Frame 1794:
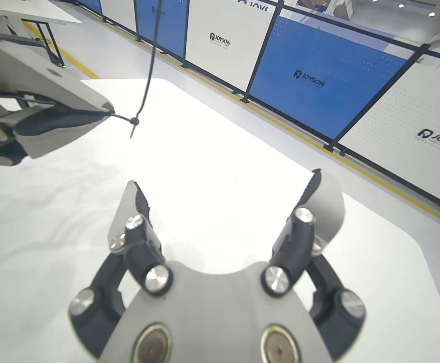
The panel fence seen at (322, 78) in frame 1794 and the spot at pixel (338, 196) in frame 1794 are 219.4 centimetres apart.
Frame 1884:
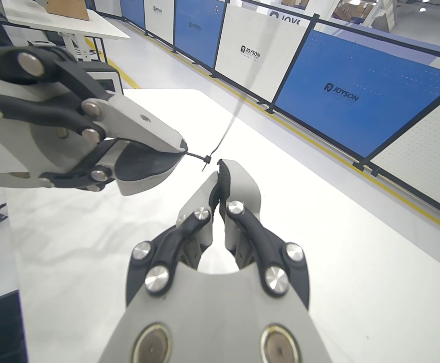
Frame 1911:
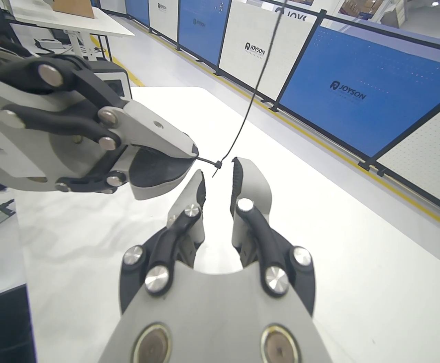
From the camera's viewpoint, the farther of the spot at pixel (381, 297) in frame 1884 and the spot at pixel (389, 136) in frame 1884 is the spot at pixel (389, 136) in frame 1884.
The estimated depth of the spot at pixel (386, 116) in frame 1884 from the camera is 157.8 centimetres.
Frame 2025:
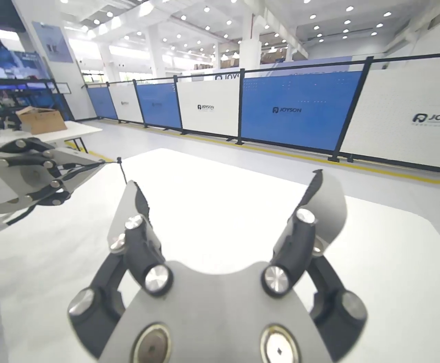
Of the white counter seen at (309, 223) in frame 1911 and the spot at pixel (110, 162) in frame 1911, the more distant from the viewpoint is the white counter seen at (309, 223) in frame 1911.
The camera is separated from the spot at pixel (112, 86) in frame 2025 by 349.1 centimetres.
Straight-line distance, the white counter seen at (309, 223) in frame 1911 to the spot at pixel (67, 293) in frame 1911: 37.6 centimetres.
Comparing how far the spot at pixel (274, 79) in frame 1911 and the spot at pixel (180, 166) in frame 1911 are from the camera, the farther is the spot at pixel (274, 79) in frame 1911.
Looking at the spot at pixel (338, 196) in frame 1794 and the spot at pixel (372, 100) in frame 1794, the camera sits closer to the spot at pixel (338, 196) in frame 1794.
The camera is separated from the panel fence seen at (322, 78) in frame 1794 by 174.1 centimetres.
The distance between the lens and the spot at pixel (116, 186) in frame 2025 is 45.5 centimetres.
